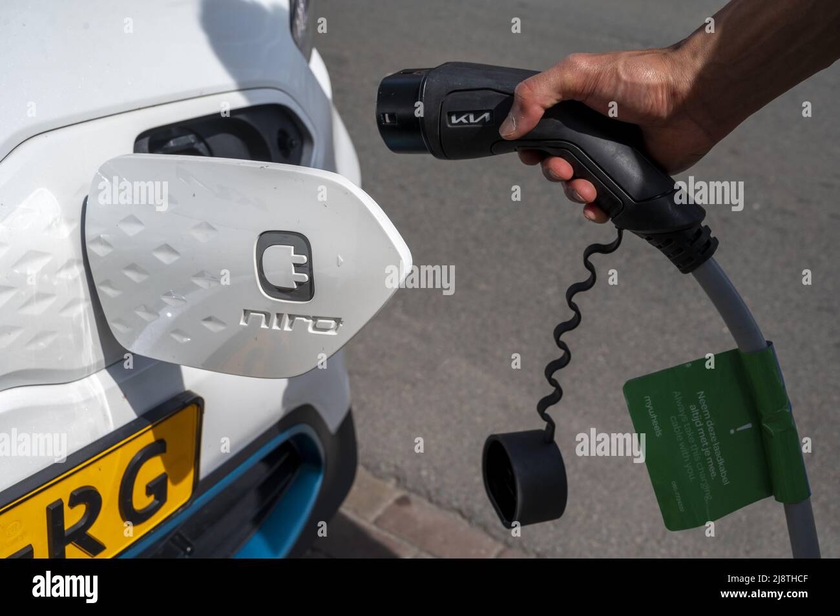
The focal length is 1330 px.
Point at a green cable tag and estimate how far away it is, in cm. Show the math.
Pixel: (718, 436)
Endpoints: (666, 370), (780, 501)
Size in the image = √((780 − 666)² + (501 − 370)²) = 174 px
Real size ≈ 11.8 cm
Distance = focal length × real size ÷ size in the image = 1330 × 11.8 ÷ 174 = 90.2 cm
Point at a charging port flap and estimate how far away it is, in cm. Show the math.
Pixel: (236, 260)
Endpoints: (84, 243), (400, 280)
Size in the image = √((400 − 84)² + (280 − 243)²) = 318 px
Real size ≈ 20.8 cm
Distance = focal length × real size ÷ size in the image = 1330 × 20.8 ÷ 318 = 87.0 cm
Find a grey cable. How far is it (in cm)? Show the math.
Pixel: (750, 344)
Endpoints: (713, 258), (813, 556)
Size in the image = √((813 − 713)² + (556 − 258)²) = 314 px
Real size ≈ 20.8 cm
Distance = focal length × real size ÷ size in the image = 1330 × 20.8 ÷ 314 = 88.1 cm
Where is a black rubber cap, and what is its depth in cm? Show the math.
Pixel: (524, 478)
Endpoints: (506, 433), (543, 521)
Size in the image = √((543 − 506)² + (521 − 433)²) = 95 px
Real size ≈ 6.6 cm
Distance = focal length × real size ÷ size in the image = 1330 × 6.6 ÷ 95 = 92.4 cm
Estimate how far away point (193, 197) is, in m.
0.871
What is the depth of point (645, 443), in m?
0.904
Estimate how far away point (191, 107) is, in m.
1.011
